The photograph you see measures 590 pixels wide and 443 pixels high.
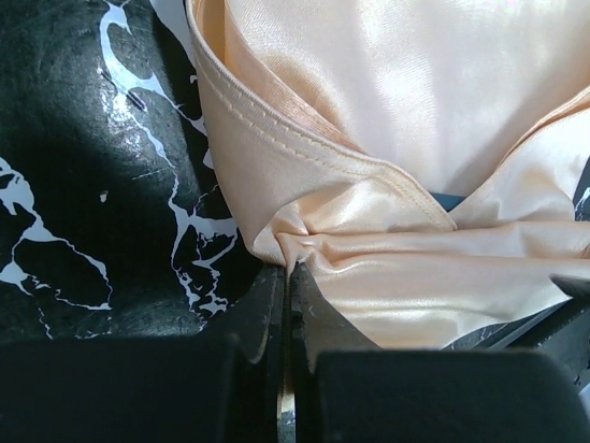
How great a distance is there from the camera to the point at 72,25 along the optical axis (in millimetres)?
96

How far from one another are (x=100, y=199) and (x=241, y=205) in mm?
41

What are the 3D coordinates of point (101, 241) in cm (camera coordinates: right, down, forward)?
(-5.4, 0.6, 11.6)

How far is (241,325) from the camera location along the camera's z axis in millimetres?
87

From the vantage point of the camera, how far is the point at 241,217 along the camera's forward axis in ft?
0.44

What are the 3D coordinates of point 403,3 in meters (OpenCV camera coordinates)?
(0.039, -0.078, 0.147)

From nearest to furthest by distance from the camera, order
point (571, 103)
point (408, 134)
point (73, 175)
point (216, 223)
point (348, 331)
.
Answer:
point (348, 331) → point (73, 175) → point (216, 223) → point (408, 134) → point (571, 103)

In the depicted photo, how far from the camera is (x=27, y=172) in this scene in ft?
0.33

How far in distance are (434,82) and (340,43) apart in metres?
0.05

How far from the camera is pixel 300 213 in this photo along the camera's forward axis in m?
0.14

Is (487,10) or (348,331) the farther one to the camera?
(487,10)

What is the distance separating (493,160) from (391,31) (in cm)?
9.3

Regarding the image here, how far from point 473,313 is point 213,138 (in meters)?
0.15

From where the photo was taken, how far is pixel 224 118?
119 millimetres

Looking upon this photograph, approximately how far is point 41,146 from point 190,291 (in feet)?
0.20

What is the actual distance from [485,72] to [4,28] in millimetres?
177

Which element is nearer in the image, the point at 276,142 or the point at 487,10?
the point at 276,142

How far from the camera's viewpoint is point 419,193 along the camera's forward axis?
0.17m

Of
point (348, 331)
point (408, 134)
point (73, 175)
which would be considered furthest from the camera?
point (408, 134)

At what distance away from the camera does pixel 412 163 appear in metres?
0.18

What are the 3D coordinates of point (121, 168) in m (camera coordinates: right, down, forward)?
(-0.047, -0.014, 0.113)

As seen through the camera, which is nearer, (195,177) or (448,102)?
(195,177)

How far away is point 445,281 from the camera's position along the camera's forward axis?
7.19 inches
